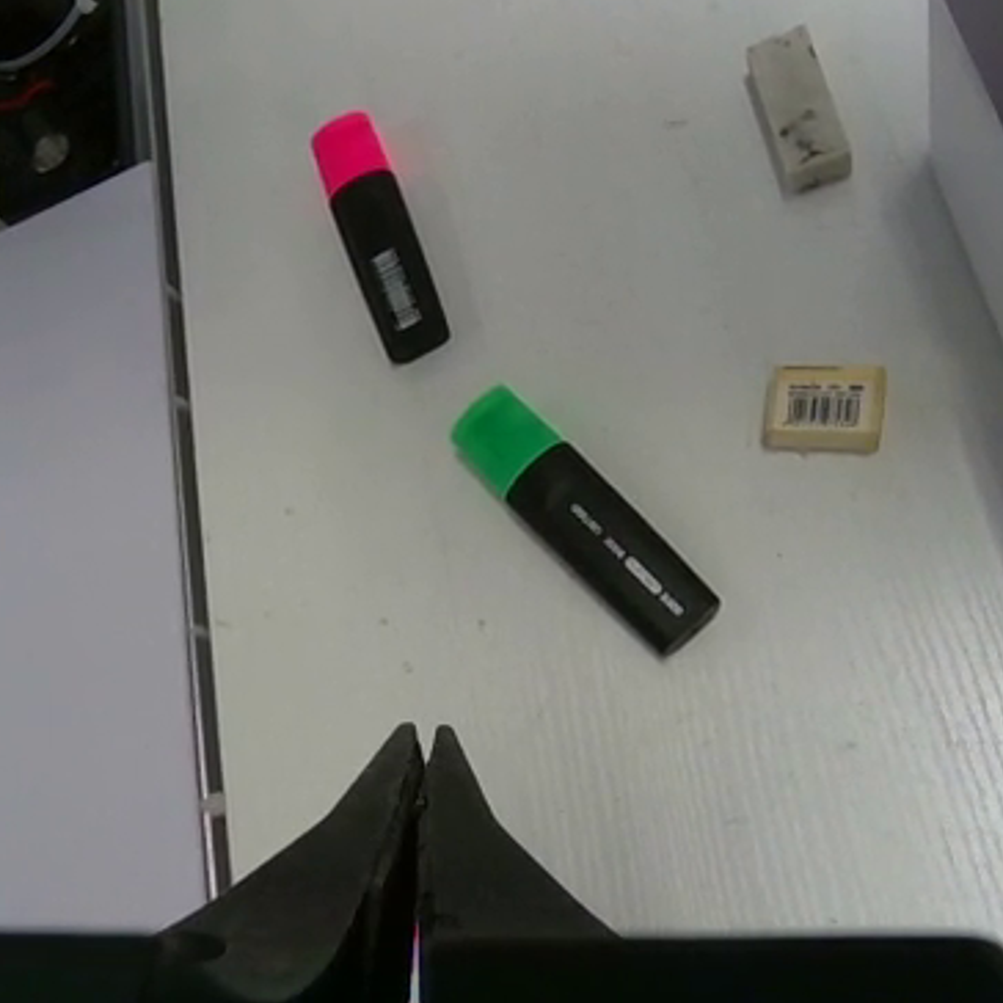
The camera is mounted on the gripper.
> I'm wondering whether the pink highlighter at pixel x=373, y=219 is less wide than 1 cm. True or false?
False
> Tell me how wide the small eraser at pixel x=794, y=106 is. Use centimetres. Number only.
2.3
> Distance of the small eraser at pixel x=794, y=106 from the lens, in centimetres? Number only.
34.4
